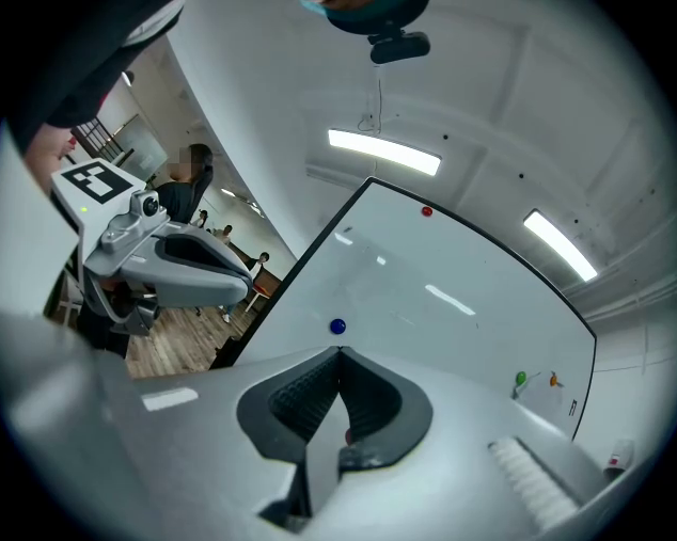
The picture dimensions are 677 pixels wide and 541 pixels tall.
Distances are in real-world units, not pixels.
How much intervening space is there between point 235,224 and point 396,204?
575.7cm

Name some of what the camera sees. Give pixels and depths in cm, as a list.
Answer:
- blue magnet (336, 327): 30.8 cm
- red magnet (426, 211): 40.2 cm

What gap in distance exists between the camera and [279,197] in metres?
3.167

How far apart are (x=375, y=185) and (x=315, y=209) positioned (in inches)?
162.59

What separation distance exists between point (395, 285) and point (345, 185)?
323.0cm

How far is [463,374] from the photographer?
253mm

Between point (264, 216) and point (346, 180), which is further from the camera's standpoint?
point (264, 216)

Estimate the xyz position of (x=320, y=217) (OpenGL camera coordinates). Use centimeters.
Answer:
(-52.3, 158.3, -463.0)

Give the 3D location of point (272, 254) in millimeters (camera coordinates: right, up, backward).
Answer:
(-2120, 516, -4988)

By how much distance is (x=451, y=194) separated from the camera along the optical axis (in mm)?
2057

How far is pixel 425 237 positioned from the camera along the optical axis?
37.7cm

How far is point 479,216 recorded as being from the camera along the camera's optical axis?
1.975 metres

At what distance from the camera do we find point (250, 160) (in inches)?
86.08

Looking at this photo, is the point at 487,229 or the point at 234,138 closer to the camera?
the point at 234,138

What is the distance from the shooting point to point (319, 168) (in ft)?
9.889

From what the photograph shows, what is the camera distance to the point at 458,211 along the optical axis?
2.186m

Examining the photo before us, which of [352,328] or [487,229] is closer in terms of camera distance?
[352,328]

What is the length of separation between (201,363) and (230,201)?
5187 mm
